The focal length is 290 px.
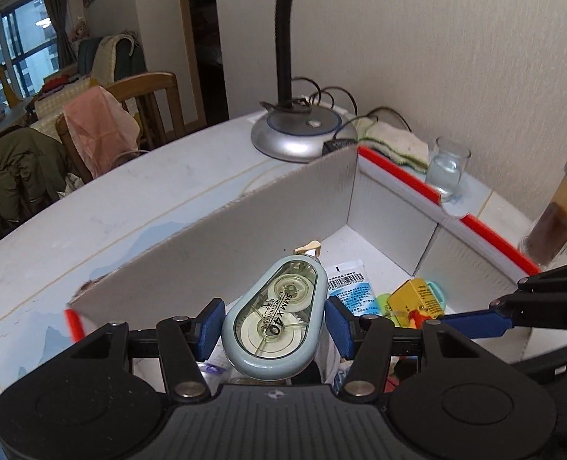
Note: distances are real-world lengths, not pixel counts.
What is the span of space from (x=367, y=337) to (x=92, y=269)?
340 mm

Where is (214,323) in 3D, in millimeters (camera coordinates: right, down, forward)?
(-31, 42, 122)

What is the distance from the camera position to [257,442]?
0.143 ft

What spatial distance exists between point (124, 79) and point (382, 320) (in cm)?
107.8

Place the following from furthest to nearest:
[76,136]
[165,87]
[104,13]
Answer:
[104,13]
[165,87]
[76,136]

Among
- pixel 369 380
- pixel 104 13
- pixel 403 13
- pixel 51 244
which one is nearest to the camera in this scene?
pixel 369 380

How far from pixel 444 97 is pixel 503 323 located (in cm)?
48.4

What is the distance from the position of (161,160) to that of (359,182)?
13.32 inches

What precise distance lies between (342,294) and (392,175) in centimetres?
11.8

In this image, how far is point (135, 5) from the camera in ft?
3.98

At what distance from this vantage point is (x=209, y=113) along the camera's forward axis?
2220 millimetres

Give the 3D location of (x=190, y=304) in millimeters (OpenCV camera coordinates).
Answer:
(-79, 64, 233)

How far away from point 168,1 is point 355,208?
6.447 feet

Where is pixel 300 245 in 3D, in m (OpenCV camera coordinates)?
(0.018, 0.016, 0.299)

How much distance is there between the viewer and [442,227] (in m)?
0.23

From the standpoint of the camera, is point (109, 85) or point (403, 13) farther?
point (109, 85)

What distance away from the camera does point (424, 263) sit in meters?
0.27

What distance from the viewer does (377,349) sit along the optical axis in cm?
8.1

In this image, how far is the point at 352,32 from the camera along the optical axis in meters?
0.52

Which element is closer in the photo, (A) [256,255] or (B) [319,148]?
(A) [256,255]

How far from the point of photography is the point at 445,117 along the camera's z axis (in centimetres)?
47.1

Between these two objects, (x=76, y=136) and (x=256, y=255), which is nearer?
(x=256, y=255)

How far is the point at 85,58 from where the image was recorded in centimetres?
223.6
